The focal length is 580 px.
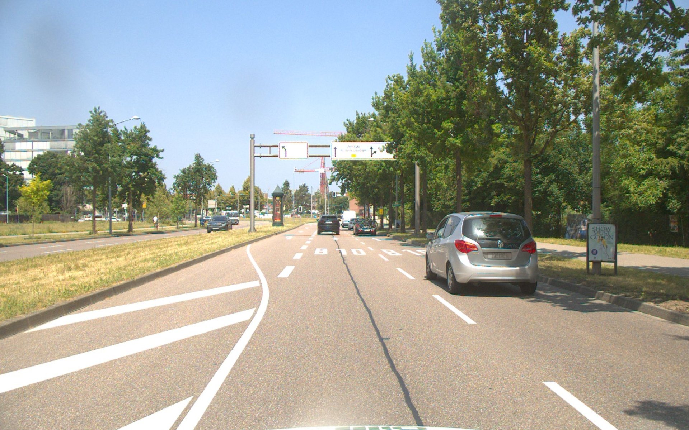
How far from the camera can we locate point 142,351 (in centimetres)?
646

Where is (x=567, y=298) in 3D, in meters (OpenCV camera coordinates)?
(4.09, 1.56, 10.90)

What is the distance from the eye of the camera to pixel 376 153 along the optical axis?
143 feet

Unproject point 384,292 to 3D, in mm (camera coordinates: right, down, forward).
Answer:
(691, 1545, 11566)

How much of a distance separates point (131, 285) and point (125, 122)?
1791 inches

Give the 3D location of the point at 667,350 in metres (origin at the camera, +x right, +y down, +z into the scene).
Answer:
(3.67, 1.53, 6.70)

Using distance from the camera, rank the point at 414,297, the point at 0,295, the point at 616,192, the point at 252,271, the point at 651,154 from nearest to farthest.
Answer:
1. the point at 0,295
2. the point at 414,297
3. the point at 252,271
4. the point at 651,154
5. the point at 616,192

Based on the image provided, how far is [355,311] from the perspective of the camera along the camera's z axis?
9.18 metres

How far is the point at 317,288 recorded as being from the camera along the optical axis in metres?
12.1

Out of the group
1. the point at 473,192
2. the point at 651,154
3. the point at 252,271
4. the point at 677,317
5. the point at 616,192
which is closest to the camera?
the point at 677,317

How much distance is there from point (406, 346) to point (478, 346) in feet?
2.81

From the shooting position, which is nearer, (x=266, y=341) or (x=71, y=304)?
(x=266, y=341)

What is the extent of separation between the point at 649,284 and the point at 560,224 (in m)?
31.9

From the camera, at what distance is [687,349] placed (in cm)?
669

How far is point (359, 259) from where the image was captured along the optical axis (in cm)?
2044

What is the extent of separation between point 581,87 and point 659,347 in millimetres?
11317

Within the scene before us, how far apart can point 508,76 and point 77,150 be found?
41599mm

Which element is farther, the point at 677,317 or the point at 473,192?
the point at 473,192

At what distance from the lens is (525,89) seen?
17.5 m

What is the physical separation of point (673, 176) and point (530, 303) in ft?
77.3

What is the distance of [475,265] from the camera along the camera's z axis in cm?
1045

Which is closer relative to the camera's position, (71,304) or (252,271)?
(71,304)

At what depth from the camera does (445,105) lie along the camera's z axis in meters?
28.9
